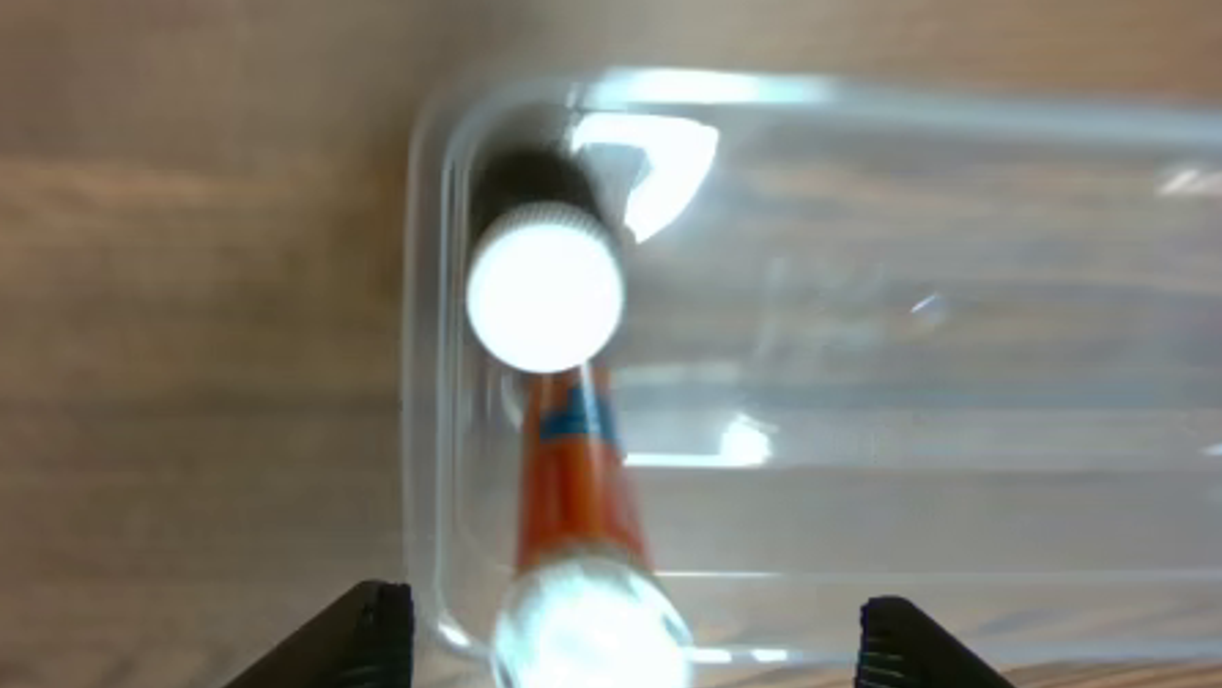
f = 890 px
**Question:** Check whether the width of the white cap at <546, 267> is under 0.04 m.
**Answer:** yep

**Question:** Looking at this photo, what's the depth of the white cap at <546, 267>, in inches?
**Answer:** 6.5 in

